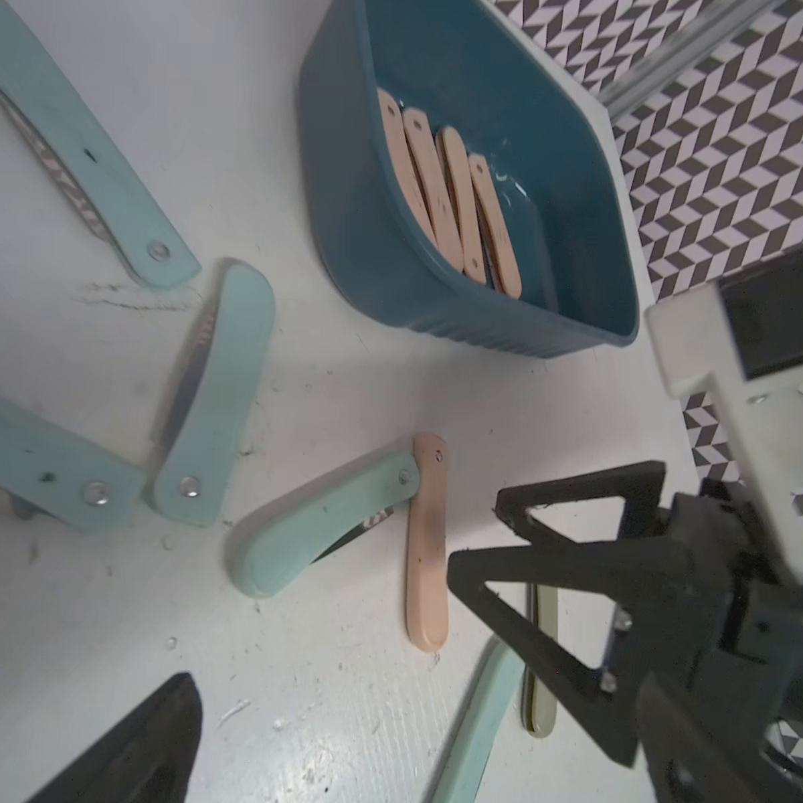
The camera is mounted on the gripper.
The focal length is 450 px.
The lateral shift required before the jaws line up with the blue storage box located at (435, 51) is 2 cm right.
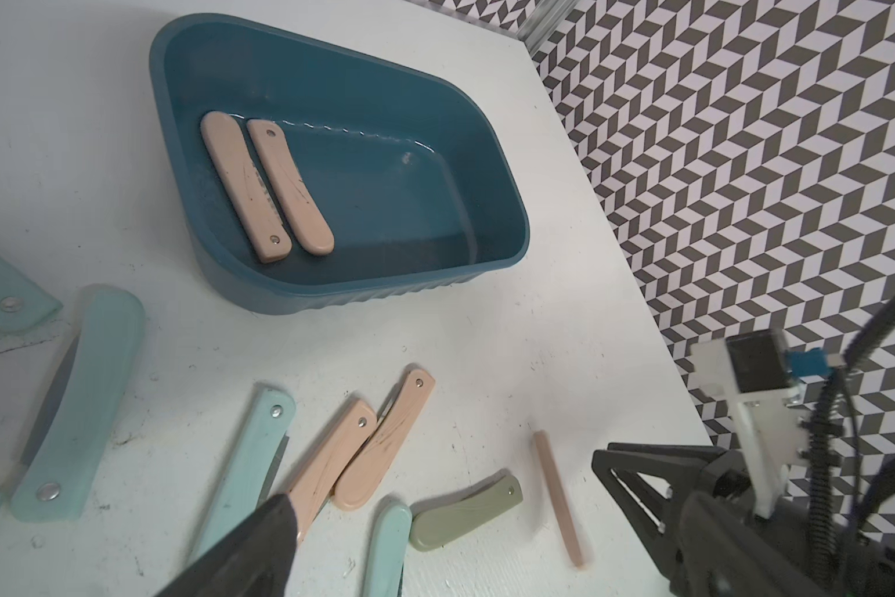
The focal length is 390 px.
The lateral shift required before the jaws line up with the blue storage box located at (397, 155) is 7 cm left.
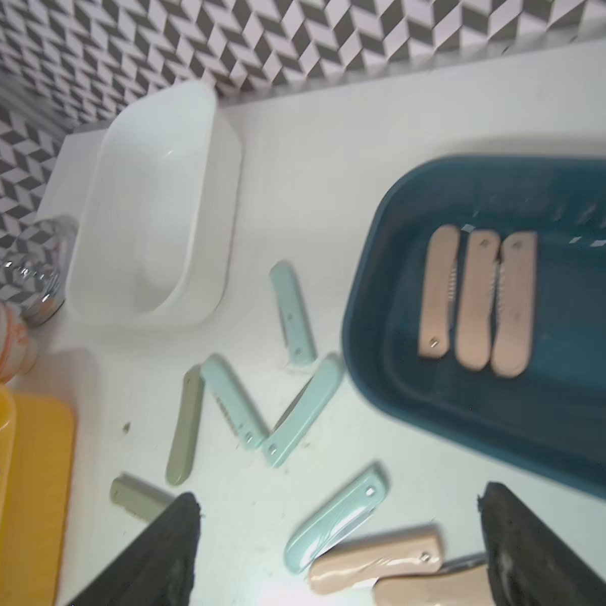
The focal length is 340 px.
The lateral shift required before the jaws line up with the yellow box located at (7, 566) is 27 cm left.
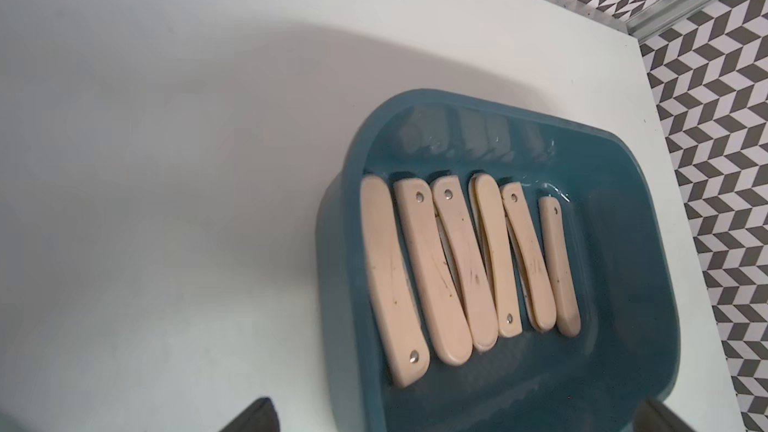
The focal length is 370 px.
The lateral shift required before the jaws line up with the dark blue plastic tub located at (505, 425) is 4 cm right.
